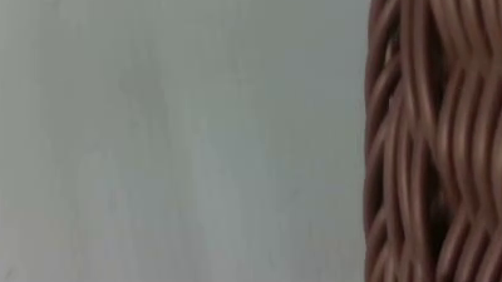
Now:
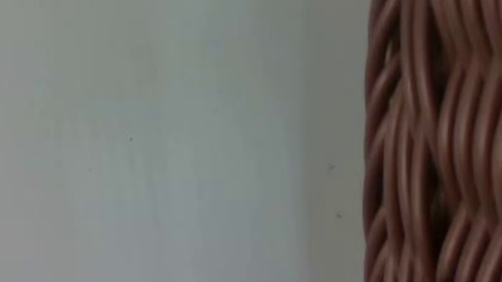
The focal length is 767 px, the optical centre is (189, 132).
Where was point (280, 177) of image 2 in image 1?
out of view
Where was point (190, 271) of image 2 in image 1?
out of view
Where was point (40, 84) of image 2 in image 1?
out of view
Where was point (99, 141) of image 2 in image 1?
out of view
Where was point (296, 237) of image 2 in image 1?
out of view
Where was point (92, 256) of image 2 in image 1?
out of view
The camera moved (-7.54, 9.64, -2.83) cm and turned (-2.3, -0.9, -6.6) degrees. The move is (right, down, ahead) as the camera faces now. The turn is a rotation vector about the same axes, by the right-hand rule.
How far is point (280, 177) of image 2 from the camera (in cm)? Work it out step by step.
Match in image 1: out of view, so can't triangulate
Estimated depth ≈ 27.2 cm
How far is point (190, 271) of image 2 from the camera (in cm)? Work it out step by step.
Match in image 1: out of view, so can't triangulate
Estimated depth ≈ 26.1 cm
